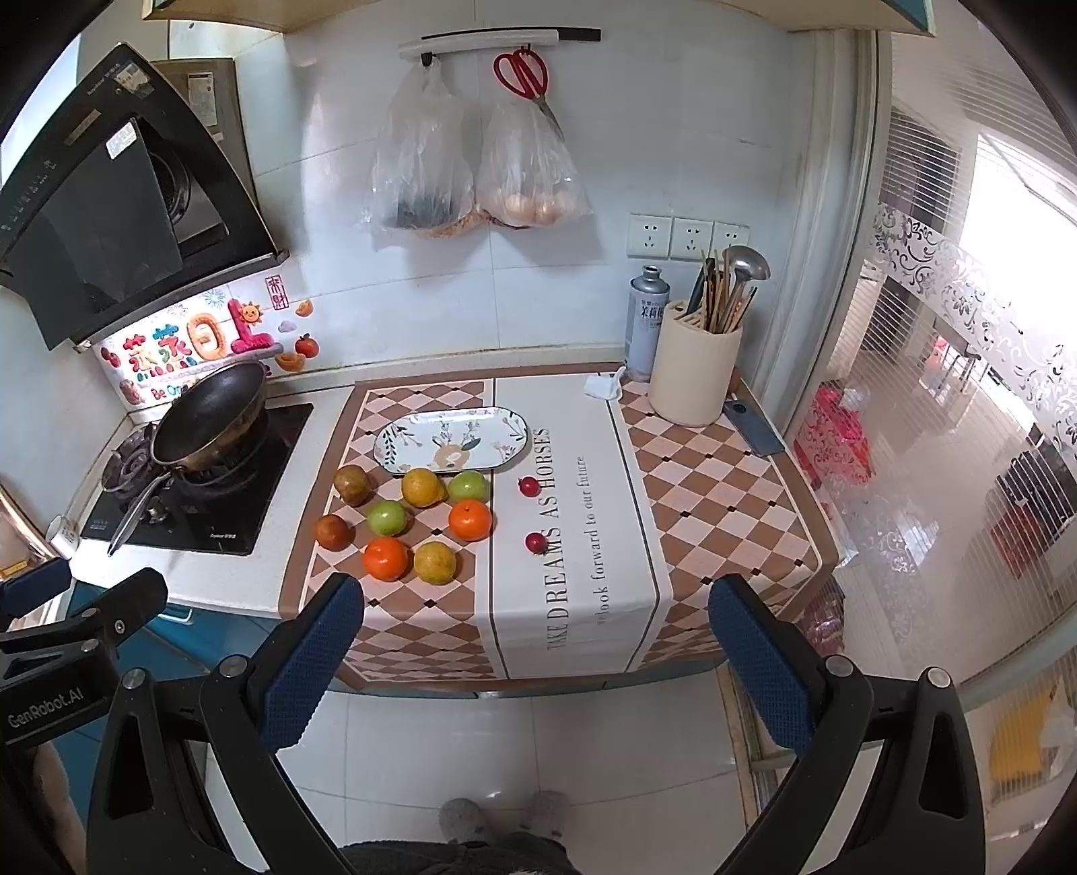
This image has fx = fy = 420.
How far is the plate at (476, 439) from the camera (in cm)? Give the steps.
Actual size ≈ 28.1 cm
Edges: (373, 447), (527, 435)
Size in pixels = sqrt((527 - 373)^2 + (447 - 435)^2) = 154 px
Depth = focal length * actual size / size in pixels = 420 * 28.1 / 154 = 76.6 cm
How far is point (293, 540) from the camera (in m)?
0.602
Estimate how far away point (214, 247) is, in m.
0.533
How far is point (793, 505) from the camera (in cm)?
61.9
